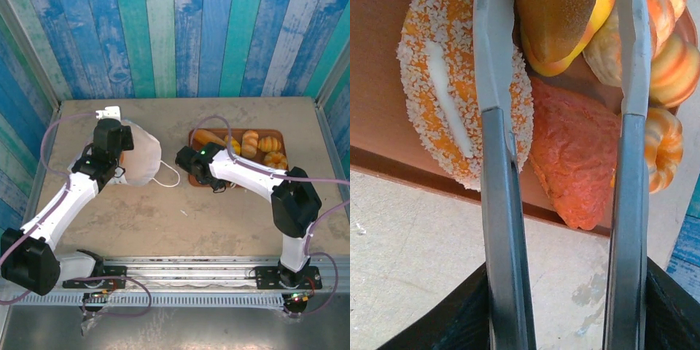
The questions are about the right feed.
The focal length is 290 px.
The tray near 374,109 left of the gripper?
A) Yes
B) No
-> A
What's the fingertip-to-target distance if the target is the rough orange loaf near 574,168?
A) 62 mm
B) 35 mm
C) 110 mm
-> C
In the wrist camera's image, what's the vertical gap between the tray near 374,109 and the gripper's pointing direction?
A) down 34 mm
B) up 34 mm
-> B
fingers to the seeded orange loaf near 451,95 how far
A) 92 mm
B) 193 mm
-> A
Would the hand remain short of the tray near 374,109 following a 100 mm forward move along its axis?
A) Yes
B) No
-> B
